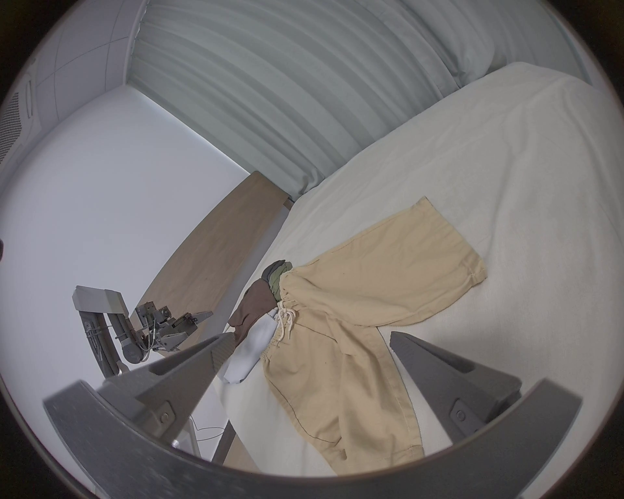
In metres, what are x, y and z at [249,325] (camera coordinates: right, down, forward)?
(-0.206, 0.249, 0.513)

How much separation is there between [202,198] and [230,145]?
50.0 centimetres

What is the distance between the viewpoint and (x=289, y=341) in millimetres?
358

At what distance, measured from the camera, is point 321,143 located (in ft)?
3.531

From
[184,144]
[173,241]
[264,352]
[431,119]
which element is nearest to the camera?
[264,352]

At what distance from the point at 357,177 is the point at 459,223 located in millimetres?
596

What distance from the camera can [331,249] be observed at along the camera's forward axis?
49.0 cm

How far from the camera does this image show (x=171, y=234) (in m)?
0.927

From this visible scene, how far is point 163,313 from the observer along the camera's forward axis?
33.6cm

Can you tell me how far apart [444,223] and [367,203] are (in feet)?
0.955

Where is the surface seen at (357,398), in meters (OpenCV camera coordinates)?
(0.060, 0.189, 0.168)

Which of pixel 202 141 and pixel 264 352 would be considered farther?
pixel 202 141

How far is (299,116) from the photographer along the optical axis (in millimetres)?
939

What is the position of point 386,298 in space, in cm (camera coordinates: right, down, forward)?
(12.0, 7.7, 24.7)

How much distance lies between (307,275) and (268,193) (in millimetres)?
1119

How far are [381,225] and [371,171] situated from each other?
0.398 meters

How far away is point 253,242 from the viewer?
3.887ft

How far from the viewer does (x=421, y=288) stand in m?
0.213

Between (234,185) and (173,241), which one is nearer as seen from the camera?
(173,241)

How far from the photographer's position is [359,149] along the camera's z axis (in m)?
1.031

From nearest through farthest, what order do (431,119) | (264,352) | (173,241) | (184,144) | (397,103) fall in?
(264,352), (431,119), (397,103), (173,241), (184,144)

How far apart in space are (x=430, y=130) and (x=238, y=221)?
1.235m

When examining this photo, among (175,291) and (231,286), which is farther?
(231,286)
